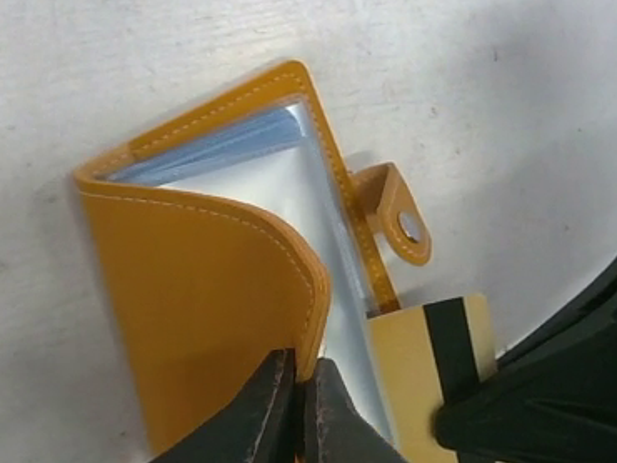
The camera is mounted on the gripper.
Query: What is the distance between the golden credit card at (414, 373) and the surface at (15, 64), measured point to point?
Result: 140 millimeters.
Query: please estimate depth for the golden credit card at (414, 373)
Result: 204 millimeters.
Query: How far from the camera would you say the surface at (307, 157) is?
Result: 194 millimeters.
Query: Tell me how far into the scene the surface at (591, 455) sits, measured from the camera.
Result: 185 millimeters.
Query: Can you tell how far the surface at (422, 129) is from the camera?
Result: 229 millimeters.
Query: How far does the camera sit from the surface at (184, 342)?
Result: 156 millimeters.
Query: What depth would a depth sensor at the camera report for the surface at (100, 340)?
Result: 172 millimeters.
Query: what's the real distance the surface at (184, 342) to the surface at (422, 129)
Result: 118 millimeters.
